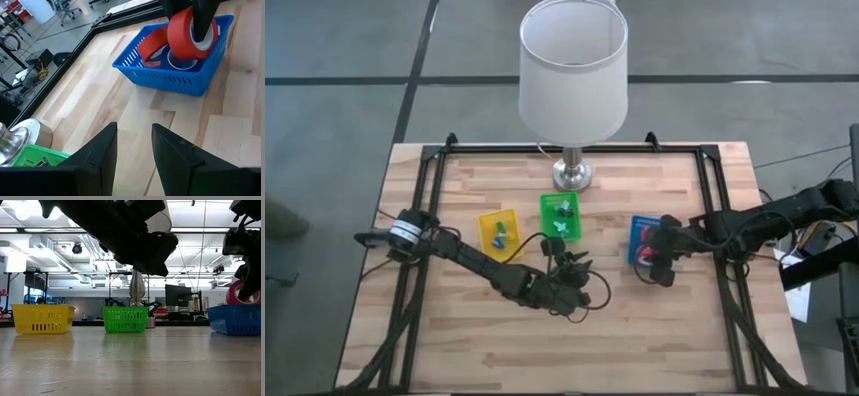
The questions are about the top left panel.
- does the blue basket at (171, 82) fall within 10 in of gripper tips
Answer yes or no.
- Yes
